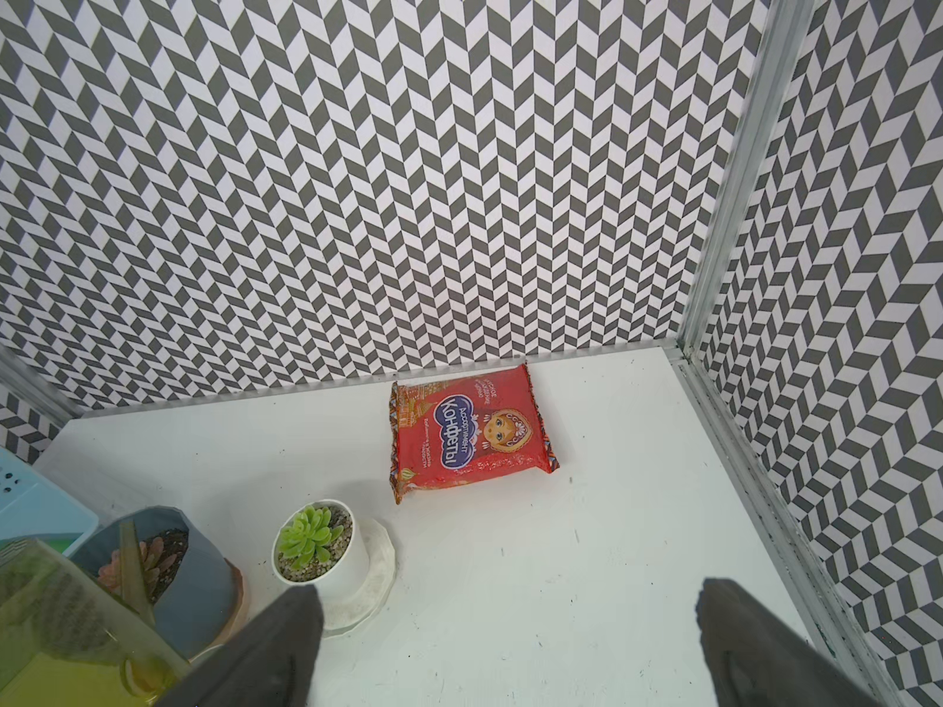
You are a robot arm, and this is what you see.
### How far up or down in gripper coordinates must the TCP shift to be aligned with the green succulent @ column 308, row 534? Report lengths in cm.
It's 25.6 cm down in the gripper's frame.

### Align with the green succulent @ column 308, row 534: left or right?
My answer: left.

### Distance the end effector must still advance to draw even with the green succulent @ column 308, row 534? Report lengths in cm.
It's 24.4 cm.

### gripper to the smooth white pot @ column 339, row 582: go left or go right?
Going by the photo, left.

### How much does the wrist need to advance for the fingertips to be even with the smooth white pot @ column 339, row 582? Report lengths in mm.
224 mm more.

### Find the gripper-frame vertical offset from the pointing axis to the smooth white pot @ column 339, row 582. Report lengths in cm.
It's 30.2 cm down.

